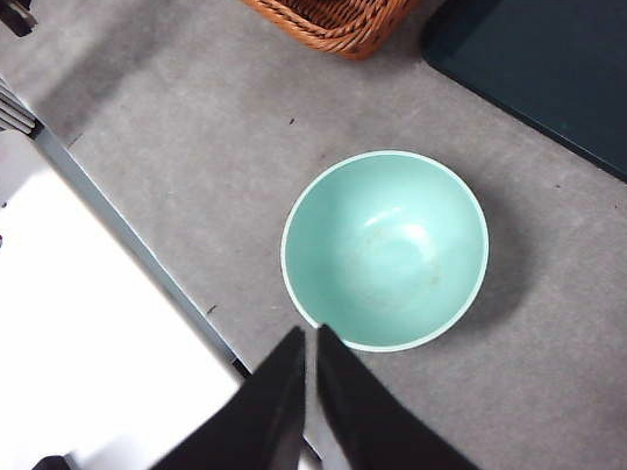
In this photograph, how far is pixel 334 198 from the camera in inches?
13.35

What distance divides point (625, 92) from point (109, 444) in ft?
1.37

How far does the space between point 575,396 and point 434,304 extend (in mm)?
89

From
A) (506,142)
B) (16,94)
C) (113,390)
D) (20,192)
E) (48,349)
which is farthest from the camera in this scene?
(16,94)

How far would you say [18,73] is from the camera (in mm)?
527

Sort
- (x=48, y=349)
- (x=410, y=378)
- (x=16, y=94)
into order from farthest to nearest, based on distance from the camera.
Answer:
(x=16, y=94) > (x=48, y=349) > (x=410, y=378)

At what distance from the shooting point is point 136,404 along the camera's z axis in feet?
1.23

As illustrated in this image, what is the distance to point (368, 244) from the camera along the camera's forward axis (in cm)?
35.6

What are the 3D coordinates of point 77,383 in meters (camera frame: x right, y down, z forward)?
(-0.175, 0.110, 0.393)

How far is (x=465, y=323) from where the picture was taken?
328 millimetres

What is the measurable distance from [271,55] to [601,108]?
9.92 inches

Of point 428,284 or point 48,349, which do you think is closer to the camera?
point 428,284

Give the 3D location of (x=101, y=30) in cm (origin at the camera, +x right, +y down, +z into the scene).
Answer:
(-20.8, -20.1, 51.0)

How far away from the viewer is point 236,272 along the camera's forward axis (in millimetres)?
384

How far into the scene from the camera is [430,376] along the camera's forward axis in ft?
1.06

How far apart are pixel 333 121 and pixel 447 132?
0.09 m

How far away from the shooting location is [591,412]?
293 mm

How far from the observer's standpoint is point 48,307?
42.3 centimetres

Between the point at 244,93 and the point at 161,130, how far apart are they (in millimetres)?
80

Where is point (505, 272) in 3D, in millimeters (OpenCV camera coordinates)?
(119, 23, 329)

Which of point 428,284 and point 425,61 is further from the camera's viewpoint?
point 425,61

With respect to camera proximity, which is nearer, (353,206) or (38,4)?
(353,206)
